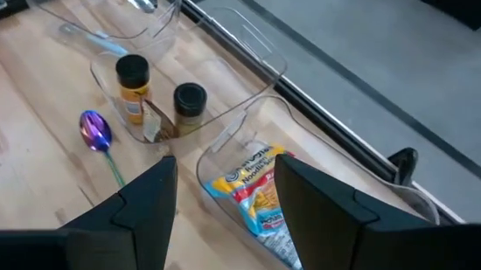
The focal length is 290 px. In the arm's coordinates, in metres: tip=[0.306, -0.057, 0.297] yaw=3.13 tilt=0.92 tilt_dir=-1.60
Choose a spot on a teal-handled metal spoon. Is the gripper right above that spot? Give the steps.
Teal-handled metal spoon: pixel (96, 133)
Going straight down, the gripper lands at: (207, 261)
Gap right in the image ≈ -0.166 m
Gap up in the image ≈ 0.168 m
Image right, in the arm's axes = (cos(yaw), sin(yaw)) = (cos(3.13), sin(3.13)) = (-1.000, 0.012)
Image up, in the arm's axes = (-sin(yaw), cos(yaw)) = (-0.012, -1.000)
Move = gap right · image right + gap up · image up = -0.166 · (-1.000, 0.012) + 0.168 · (-0.012, -1.000) = (0.164, -0.170) m
Target = tip + move = (0.306, -0.057) + (0.164, -0.170) = (0.470, -0.227) m
Distance to move = √(0.164² + (-0.170)²) = 0.236 m
Lined up (within 0.02 m)? 0.236 ≥ 0.02, so no
